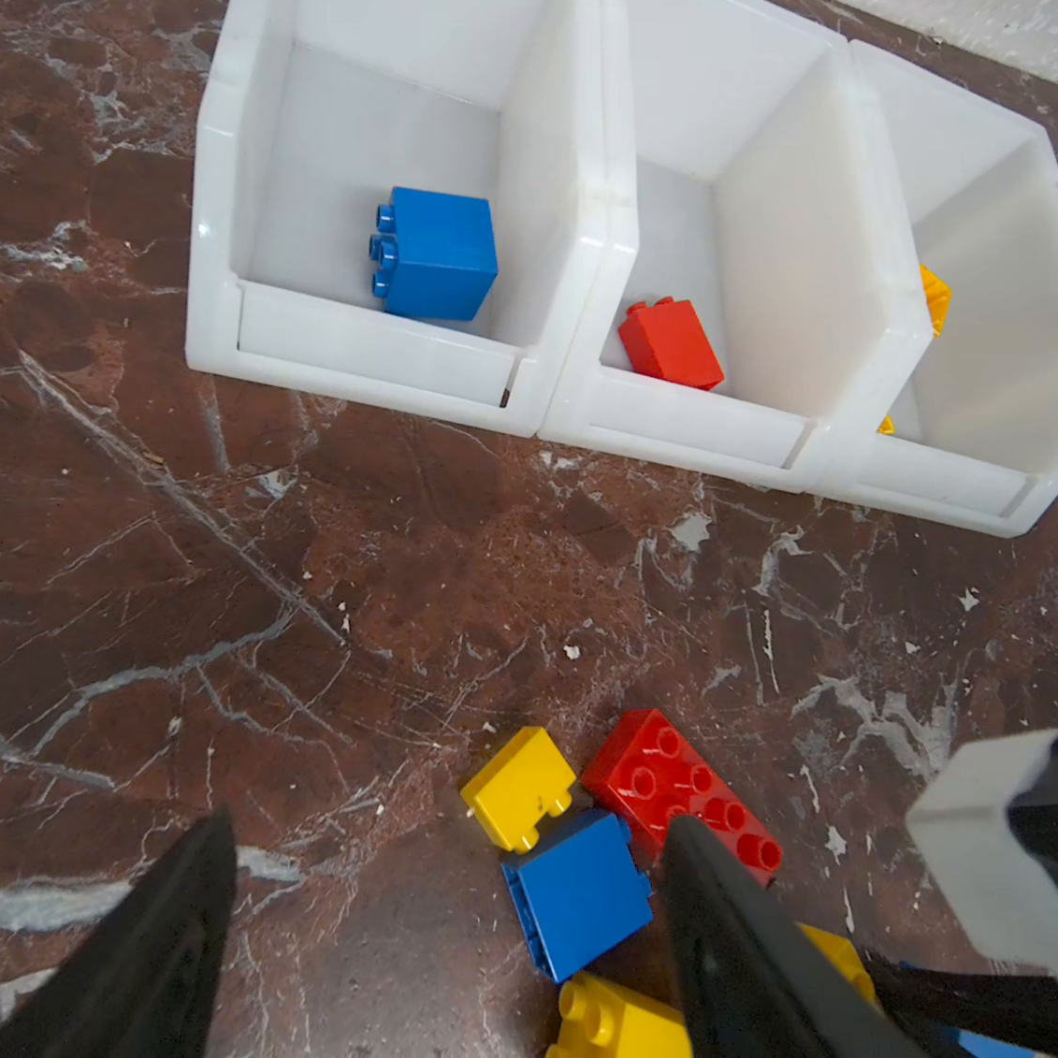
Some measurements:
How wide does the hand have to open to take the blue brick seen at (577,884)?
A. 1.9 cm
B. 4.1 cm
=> B. 4.1 cm
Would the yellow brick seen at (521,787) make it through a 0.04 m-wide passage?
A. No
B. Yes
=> B. Yes
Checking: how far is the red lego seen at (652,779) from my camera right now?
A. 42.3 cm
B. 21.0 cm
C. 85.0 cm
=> B. 21.0 cm
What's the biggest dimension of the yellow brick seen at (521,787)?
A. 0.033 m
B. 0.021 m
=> A. 0.033 m
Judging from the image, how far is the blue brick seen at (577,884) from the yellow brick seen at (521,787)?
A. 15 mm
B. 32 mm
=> B. 32 mm
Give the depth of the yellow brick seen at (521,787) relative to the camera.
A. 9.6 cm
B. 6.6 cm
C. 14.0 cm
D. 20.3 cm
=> D. 20.3 cm
